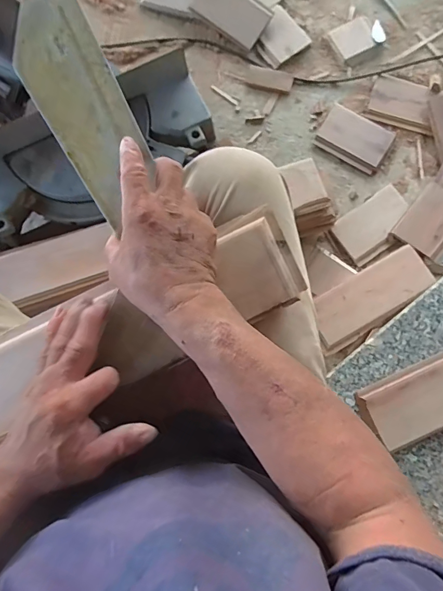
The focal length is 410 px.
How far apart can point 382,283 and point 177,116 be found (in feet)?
1.529

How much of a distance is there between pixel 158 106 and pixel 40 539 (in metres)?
0.657

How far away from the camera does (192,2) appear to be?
873 millimetres

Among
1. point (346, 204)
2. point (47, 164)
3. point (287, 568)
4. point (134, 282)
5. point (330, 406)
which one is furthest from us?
point (346, 204)

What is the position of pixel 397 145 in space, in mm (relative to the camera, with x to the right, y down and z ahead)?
(348, -296, 800)

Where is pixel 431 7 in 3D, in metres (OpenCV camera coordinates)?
(0.448, -0.614, 0.872)

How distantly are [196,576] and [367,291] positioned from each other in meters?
0.593

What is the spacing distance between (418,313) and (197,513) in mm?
476

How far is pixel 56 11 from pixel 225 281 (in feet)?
0.987

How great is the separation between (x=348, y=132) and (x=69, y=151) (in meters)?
0.600

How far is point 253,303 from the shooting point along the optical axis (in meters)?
0.392

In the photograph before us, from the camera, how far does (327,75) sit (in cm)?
84.6

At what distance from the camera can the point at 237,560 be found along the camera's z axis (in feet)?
0.822

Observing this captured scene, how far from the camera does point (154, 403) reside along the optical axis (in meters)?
0.381

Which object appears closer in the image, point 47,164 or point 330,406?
point 330,406

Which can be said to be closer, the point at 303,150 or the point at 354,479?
the point at 354,479

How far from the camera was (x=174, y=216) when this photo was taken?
34.7cm

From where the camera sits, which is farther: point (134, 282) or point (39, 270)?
point (39, 270)

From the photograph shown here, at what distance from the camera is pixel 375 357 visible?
1.987ft

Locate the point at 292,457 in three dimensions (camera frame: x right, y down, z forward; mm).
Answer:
(53, 120, 295)

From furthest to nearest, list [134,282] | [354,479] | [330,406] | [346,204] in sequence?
[346,204] → [134,282] → [330,406] → [354,479]

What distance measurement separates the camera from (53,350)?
0.372 metres

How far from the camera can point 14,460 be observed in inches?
13.62
